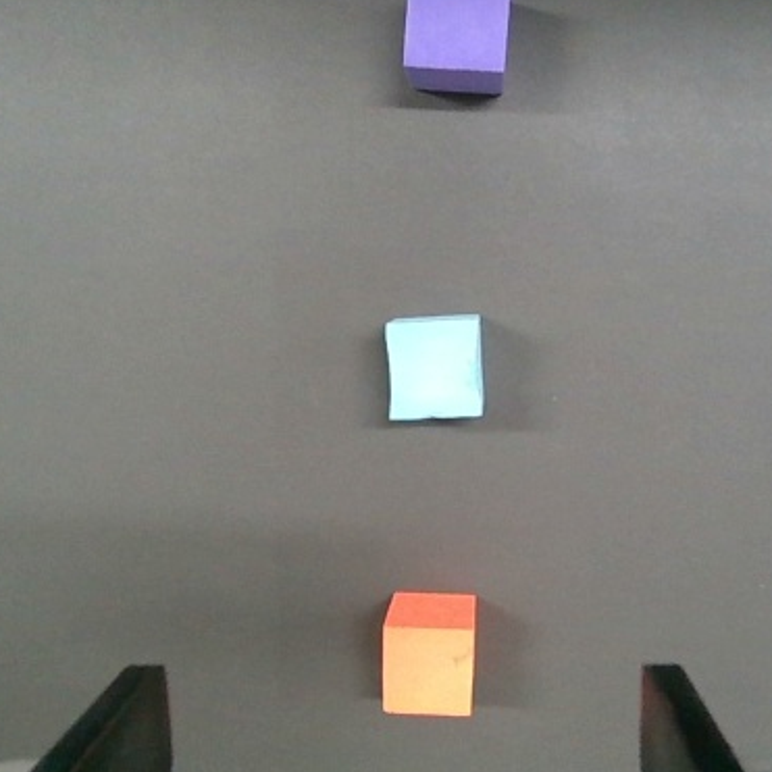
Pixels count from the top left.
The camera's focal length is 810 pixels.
The purple block at (458, 26) lies at roughly 0.478 meters from the camera.
The width of the blue block at (438, 367) is 0.063 meters.
The distance of the orange block at (431, 654) from the purple block at (458, 26) is about 0.400 meters.
